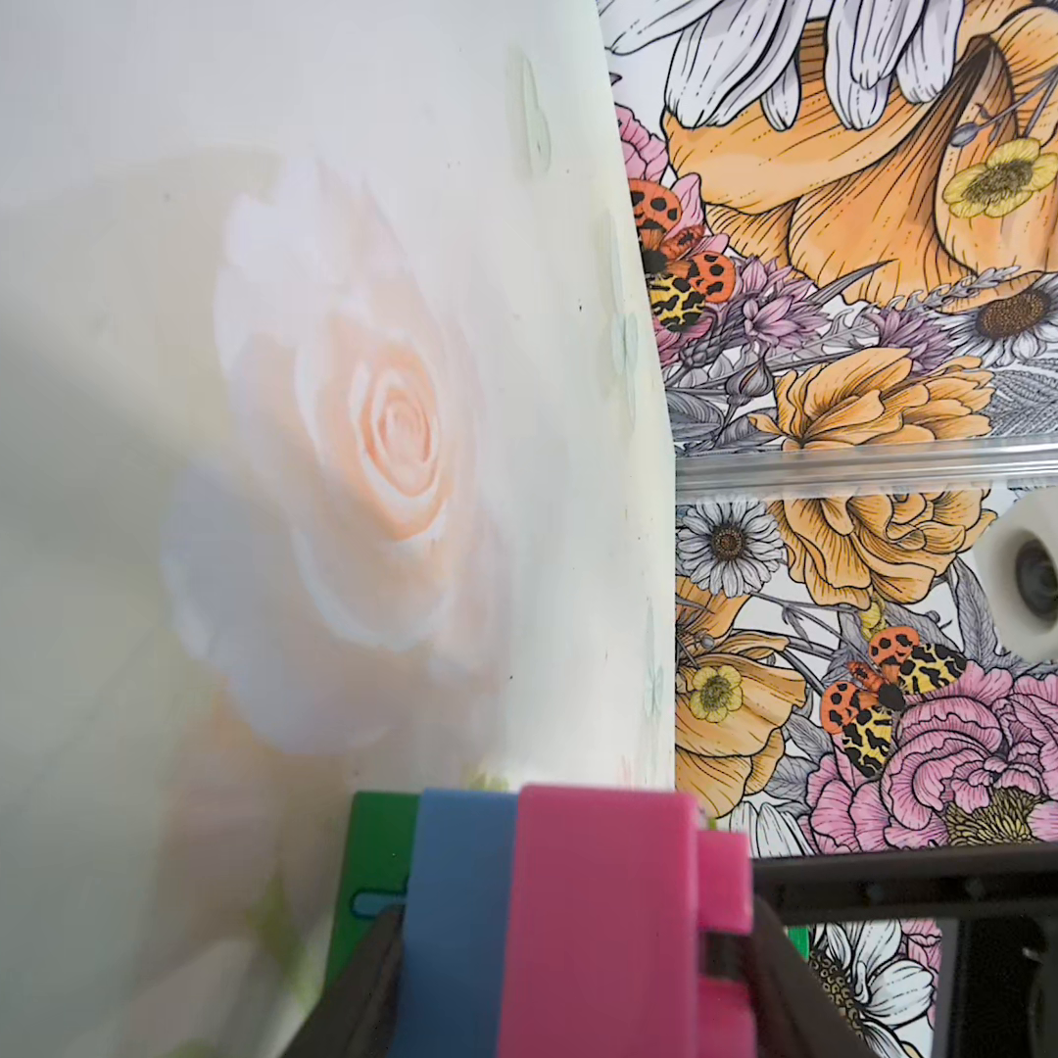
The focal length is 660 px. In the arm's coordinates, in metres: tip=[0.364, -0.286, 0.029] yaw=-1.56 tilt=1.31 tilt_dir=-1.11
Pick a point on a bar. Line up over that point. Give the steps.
Bar: pixel (461, 918)
Going straight down, the gripper lands at: (398, 911)
Gap right in the image ≈ -0.018 m, after correcting for the viewing angle (in raw pixels, the point is right of the landing spot)
Gap up in the image ≈ 0.011 m
Image right, in the arm's axes = (cos(yaw), sin(yaw)) = (cos(-1.56), sin(-1.56)) = (0.011, -1.000)
Image up, in the arm's axes = (-sin(yaw), cos(yaw)) = (1.000, 0.011)
Move = gap right × image right + gap up × image up = -0.018 × (0.011, -1.000) + 0.011 × (1.000, 0.011) = (0.011, 0.018) m
New position = tip + move = (0.364, -0.286) + (0.011, 0.018) = (0.375, -0.268) m
Distance to move = √(0.011² + 0.018²) = 0.021 m
Lined up before moving (within 0.02 m)? 0.021 ≥ 0.02, so no
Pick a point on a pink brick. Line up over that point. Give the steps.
Pink brick: pixel (603, 967)
Going straight down, the gripper lands at: (398, 911)
Gap right in the image ≈ -0.021 m, after correcting for the viewing angle (in raw pixels, the point is right of the landing spot)
Gap up in the image ≈ 0.010 m, after correcting for the viewing angle (in raw pixels, the point is below the landing spot)
Image right, in the arm's axes = (cos(yaw), sin(yaw)) = (cos(-1.56), sin(-1.56)) = (0.011, -1.000)
Image up, in the arm's axes = (-sin(yaw), cos(yaw)) = (1.000, 0.011)
Move = gap right × image right + gap up × image up = -0.021 × (0.011, -1.000) + 0.010 × (1.000, 0.011) = (0.010, 0.021) m
New position = tip + move = (0.364, -0.286) + (0.010, 0.021) = (0.374, -0.265) m
Distance to move = √(0.010² + 0.021²) = 0.023 m
Lined up before moving (within 0.02 m)? 0.023 ≥ 0.02, so no
